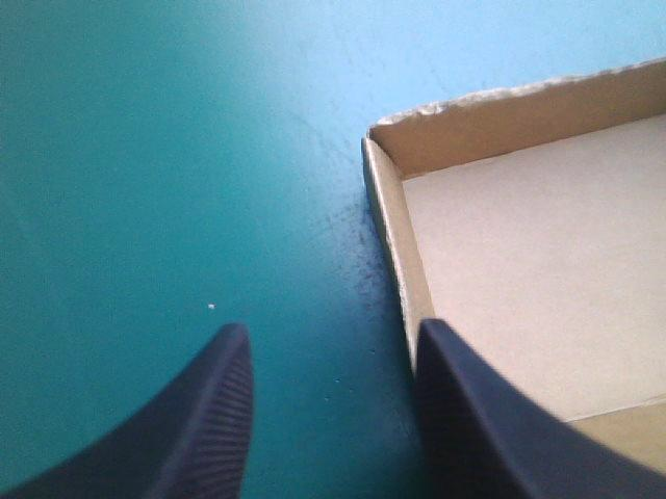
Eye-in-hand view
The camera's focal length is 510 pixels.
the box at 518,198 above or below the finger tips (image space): Above.
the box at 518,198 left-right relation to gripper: Right.
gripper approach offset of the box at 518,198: 9.0in.
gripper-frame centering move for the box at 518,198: Right: 5.0in, down: 1.4in.
